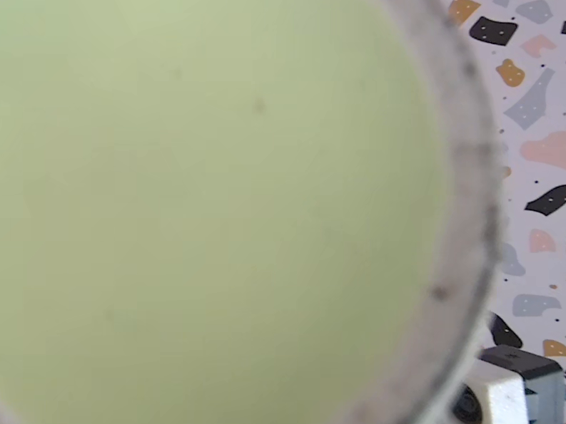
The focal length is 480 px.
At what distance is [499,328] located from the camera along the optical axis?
2.214 feet

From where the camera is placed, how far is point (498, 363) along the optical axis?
248 mm

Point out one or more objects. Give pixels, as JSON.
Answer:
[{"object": "pale green glazed ceramic mug", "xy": [179, 192]}]

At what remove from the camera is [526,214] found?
0.655m

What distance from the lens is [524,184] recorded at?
0.654 meters

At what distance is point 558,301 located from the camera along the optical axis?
2.138 feet
